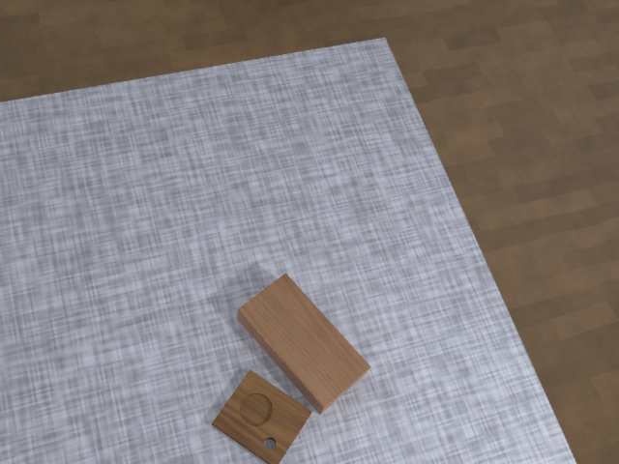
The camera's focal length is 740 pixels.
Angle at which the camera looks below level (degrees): 63
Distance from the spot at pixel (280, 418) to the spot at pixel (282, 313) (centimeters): 9.7
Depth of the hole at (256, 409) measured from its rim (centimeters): 0.4
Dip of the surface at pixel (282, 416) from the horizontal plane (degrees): 0
